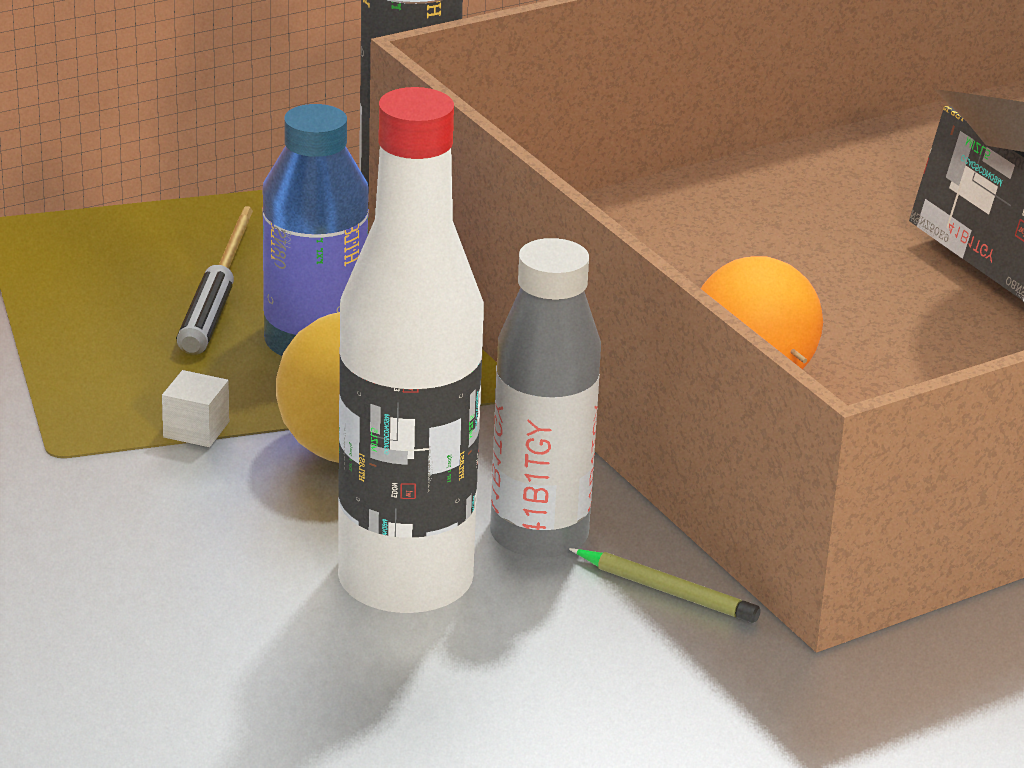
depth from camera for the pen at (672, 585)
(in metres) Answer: approx. 1.24m
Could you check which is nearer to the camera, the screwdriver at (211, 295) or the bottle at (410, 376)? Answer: the bottle
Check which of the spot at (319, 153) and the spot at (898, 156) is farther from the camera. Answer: the spot at (898, 156)
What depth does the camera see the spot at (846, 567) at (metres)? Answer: approx. 1.20m
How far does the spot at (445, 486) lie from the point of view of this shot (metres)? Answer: approx. 1.20m
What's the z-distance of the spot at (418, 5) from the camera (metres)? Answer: approx. 1.46m
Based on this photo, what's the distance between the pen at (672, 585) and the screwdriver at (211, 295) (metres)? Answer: approx. 0.31m
